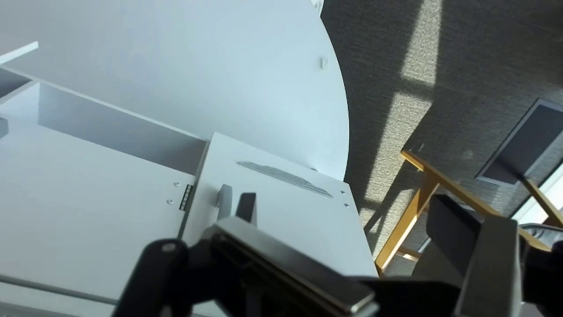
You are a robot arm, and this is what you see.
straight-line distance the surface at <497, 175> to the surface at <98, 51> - 1.705 m
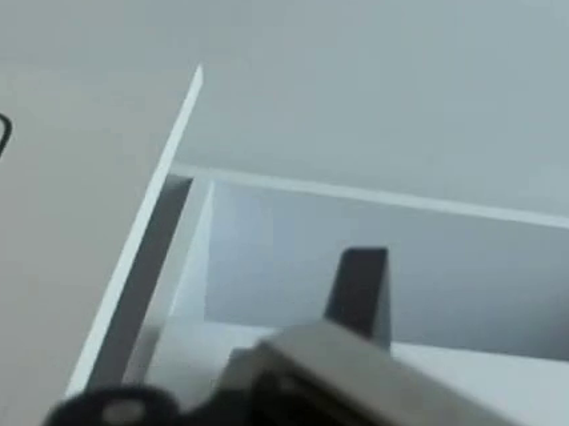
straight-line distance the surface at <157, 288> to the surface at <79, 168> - 0.058 m
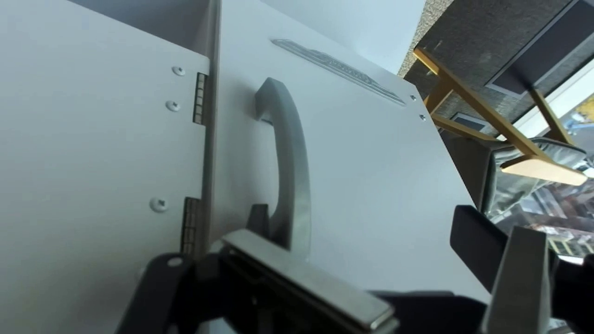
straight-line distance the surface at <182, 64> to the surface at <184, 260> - 0.147 m
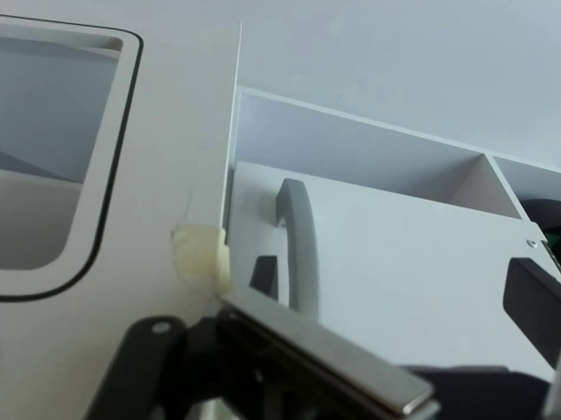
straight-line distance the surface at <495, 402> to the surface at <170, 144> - 0.167 m
